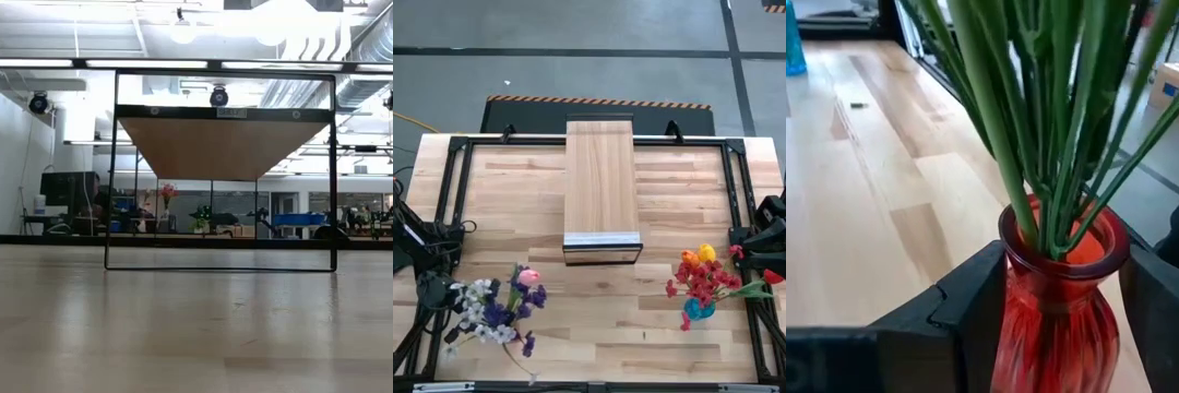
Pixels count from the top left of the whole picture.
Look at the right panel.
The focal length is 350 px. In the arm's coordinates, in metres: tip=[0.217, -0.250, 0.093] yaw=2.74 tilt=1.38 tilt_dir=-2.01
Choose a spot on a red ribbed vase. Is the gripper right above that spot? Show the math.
Red ribbed vase: pixel (1059, 295)
Going straight down, the gripper lands at: (1068, 260)
Offset right in the picture ≈ -0.004 m
Offset up in the picture ≈ -0.016 m
Picture right, in the arm's axes = (cos(yaw), sin(yaw)) = (cos(2.74), sin(2.74)) = (-0.920, 0.391)
Picture up, in the arm's axes = (-sin(yaw), cos(yaw)) = (-0.391, -0.920)
Move = offset right × picture right + offset up × picture up = -0.004 × (-0.920, 0.391) + (-0.016) × (-0.391, -0.920) = (0.010, 0.013) m
New position = tip + move = (0.217, -0.250) + (0.010, 0.013) = (0.227, -0.237) m
Length of the move = √(0.010² + 0.013²) = 0.016 m
Lined up (within 0.02 m)? 0.016 < 0.02, so yes
